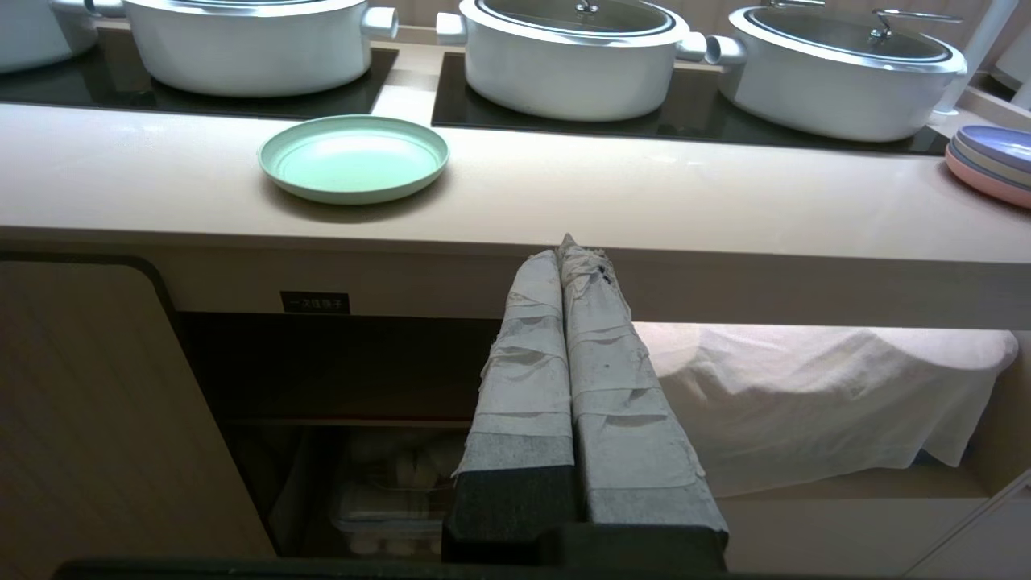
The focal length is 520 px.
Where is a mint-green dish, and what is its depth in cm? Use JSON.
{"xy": [354, 156], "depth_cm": 60.0}
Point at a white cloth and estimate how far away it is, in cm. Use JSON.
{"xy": [821, 395], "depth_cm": 80.3}
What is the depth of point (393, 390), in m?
0.862
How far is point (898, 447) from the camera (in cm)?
90.5
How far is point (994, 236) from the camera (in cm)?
58.5
